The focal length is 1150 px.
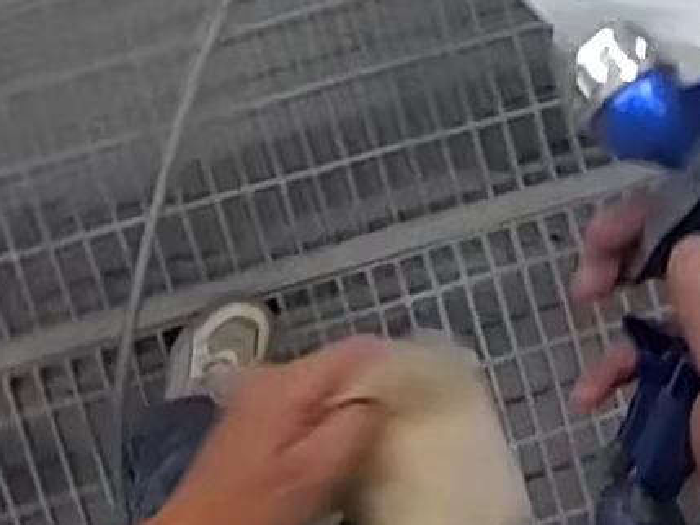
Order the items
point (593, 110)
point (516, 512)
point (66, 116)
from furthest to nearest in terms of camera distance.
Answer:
point (66, 116)
point (516, 512)
point (593, 110)

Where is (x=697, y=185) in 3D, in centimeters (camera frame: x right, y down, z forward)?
(11.6, -2.6, 37.7)

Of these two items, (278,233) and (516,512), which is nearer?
(516,512)

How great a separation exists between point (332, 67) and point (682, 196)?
1.09 metres

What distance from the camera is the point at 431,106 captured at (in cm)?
144.0

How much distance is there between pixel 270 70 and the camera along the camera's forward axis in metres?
1.43

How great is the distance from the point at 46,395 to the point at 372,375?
1.02m

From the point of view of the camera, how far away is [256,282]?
1415 millimetres

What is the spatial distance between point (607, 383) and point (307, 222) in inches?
40.91

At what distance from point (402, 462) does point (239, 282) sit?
931 millimetres

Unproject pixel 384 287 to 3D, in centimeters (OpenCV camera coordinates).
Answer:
(4.4, 3.1, 144.4)

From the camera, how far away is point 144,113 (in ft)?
4.67

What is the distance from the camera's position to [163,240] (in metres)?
1.40

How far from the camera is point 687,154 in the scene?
1.232 feet

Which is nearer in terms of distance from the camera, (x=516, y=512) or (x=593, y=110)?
(x=593, y=110)

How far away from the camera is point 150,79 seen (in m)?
1.42

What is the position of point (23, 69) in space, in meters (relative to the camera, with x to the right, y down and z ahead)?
(-0.397, -0.237, 1.414)

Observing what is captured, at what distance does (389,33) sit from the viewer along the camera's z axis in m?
1.44

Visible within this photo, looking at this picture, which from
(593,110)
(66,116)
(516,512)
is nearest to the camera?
(593,110)

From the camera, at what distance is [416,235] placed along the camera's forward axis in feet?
4.76

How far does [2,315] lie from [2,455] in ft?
0.57

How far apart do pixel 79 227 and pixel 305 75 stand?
1.107 feet
